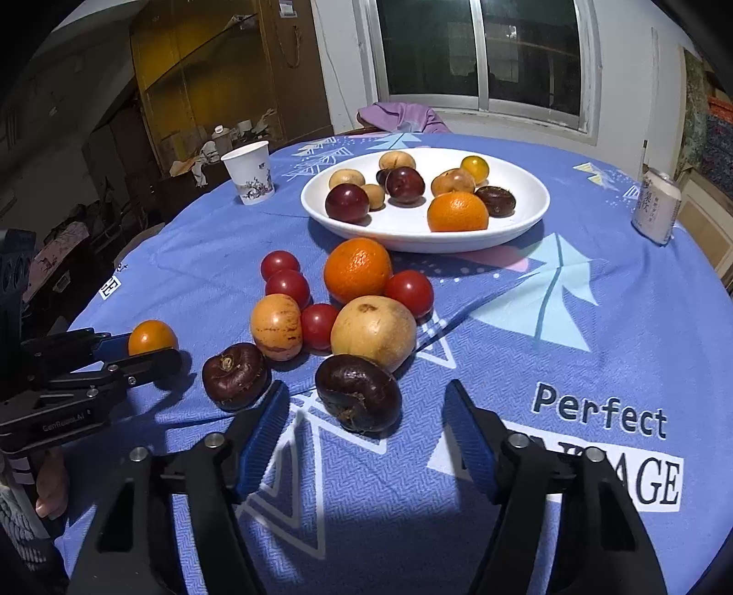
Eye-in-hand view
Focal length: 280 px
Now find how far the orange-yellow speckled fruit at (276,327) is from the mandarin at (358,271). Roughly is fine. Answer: 59 millimeters.
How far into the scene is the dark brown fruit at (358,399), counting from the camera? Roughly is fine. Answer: 111 millimeters.
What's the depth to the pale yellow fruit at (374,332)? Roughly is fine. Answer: 131 millimeters.
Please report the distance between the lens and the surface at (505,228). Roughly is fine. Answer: 174 millimeters.
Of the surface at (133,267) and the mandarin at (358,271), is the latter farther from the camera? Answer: No.
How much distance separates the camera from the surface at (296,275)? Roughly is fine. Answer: 186 millimeters.
